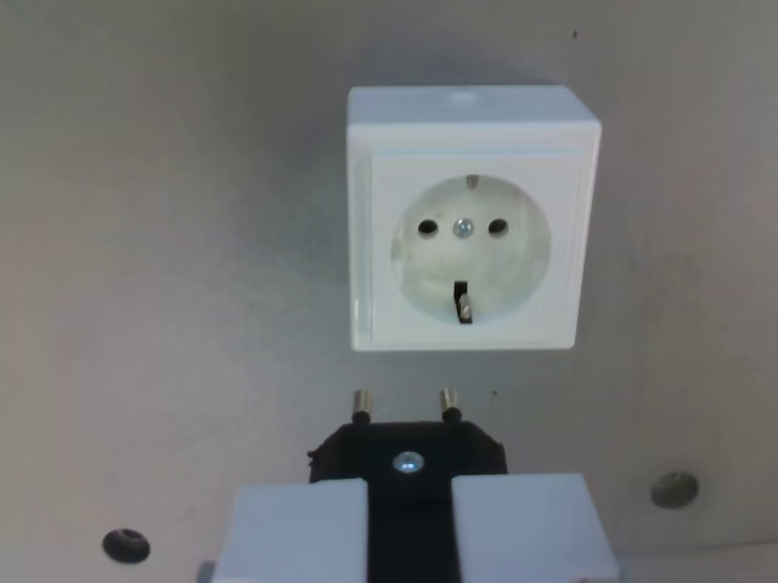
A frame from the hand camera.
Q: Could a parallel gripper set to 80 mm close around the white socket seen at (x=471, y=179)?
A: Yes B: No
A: A
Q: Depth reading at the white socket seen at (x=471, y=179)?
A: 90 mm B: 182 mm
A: B
